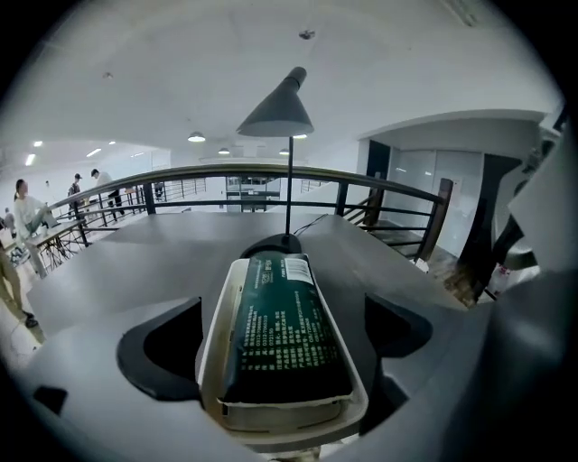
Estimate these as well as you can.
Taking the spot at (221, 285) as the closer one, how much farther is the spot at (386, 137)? 239.3 centimeters
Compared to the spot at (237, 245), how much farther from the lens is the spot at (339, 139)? 291.4 centimeters
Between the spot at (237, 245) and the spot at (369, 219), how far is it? 298.9 centimeters
